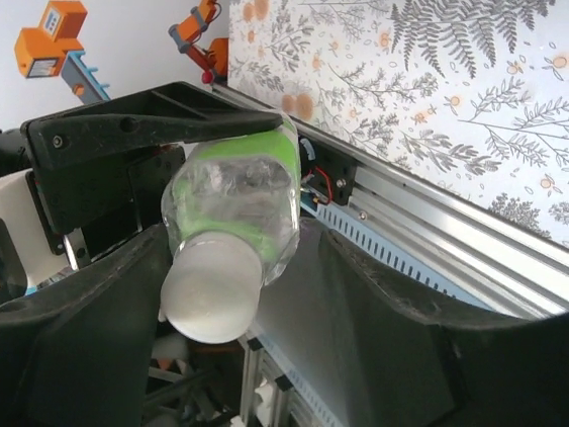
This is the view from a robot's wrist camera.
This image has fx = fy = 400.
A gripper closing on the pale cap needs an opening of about 3.0 cm.
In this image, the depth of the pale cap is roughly 12.4 cm.
